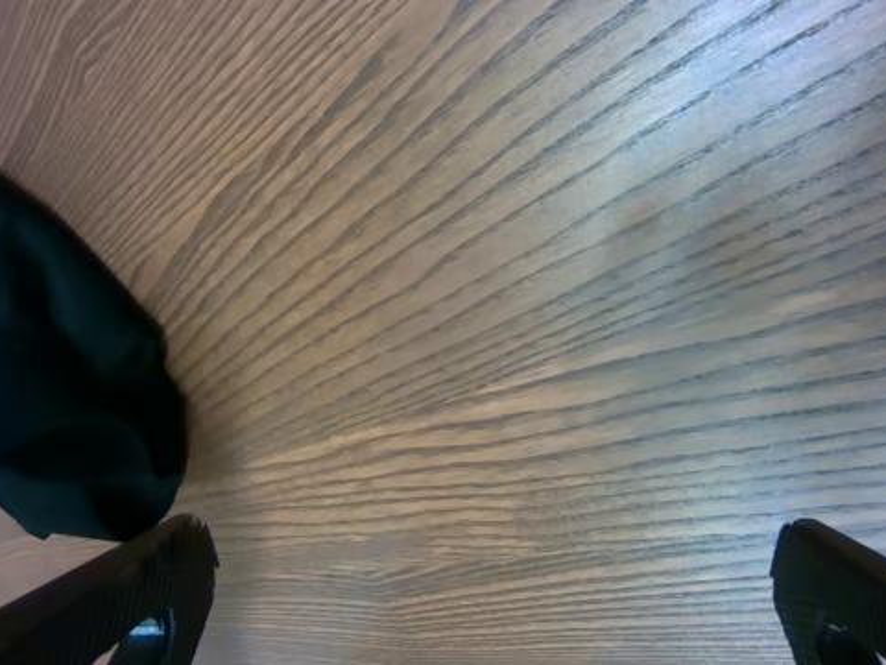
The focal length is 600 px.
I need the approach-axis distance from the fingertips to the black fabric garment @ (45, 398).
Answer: The black fabric garment @ (45, 398): 208 millimeters.
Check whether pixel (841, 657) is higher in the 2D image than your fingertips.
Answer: No.
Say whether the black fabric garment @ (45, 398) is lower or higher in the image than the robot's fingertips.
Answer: In the image, the black fabric garment @ (45, 398) appears higher than the robot's fingertips.
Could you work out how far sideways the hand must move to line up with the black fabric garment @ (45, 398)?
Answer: For the black fabric garment @ (45, 398): 248 millimeters left.
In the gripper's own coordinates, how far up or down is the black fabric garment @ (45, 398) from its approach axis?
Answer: For the arm to point straight at the black fabric garment @ (45, 398), its up/down shift in the gripper's frame is 99 millimeters down.
